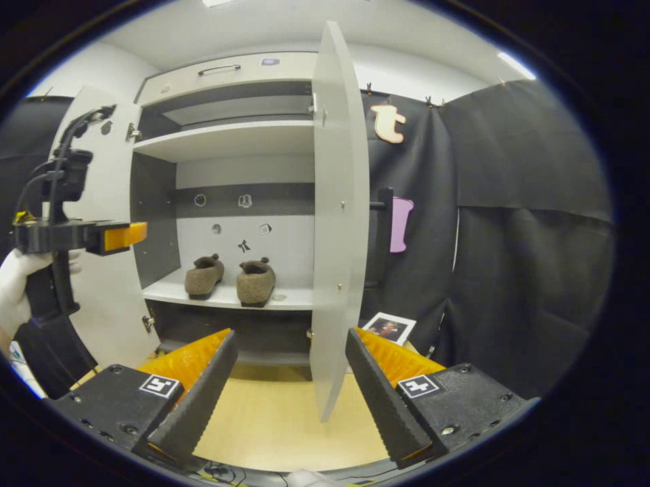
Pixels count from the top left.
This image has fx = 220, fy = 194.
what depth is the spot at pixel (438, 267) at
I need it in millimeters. About 1046mm
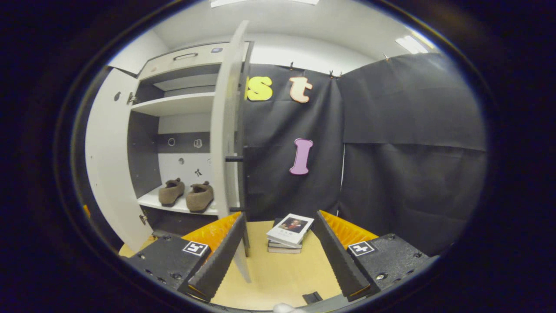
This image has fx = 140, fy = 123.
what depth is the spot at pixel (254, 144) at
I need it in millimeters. About 950mm
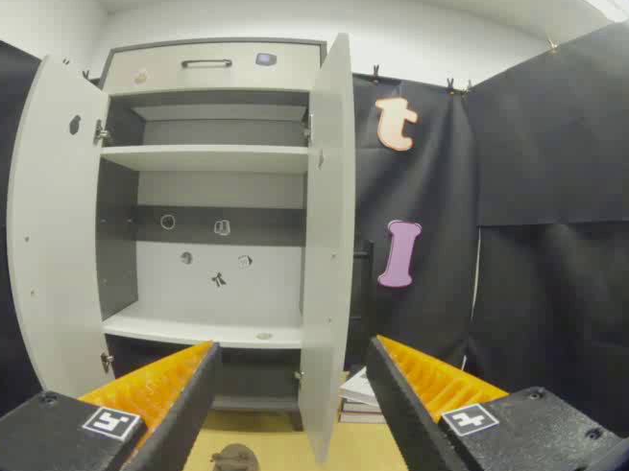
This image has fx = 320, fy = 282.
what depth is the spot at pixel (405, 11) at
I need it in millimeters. About 1323mm
